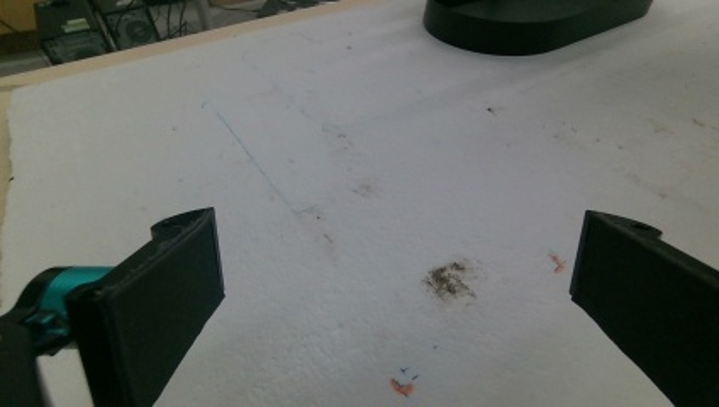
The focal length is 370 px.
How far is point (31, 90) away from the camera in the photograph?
302 mm

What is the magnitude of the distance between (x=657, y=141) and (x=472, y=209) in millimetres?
152

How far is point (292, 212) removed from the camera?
204 millimetres

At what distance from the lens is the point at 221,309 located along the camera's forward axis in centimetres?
16.4

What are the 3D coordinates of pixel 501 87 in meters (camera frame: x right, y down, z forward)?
(0.116, -0.095, 0.300)

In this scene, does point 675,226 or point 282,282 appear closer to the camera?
point 282,282

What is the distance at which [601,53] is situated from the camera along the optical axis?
1.129 feet

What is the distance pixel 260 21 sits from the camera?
40.7 cm

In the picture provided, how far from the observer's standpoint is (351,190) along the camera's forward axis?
0.708 ft

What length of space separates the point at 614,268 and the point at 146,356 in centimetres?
9.7

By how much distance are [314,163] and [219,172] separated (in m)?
0.059

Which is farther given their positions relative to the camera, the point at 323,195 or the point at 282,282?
the point at 323,195

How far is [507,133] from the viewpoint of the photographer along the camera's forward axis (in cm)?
25.5

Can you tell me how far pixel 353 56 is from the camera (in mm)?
342

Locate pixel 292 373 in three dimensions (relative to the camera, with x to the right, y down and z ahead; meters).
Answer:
(-0.027, 0.067, 0.145)

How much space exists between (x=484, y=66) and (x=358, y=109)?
0.131 m

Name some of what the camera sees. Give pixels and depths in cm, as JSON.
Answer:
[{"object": "white counter sheet", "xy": [399, 379], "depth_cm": 14.3}]

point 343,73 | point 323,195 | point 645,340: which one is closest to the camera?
point 645,340
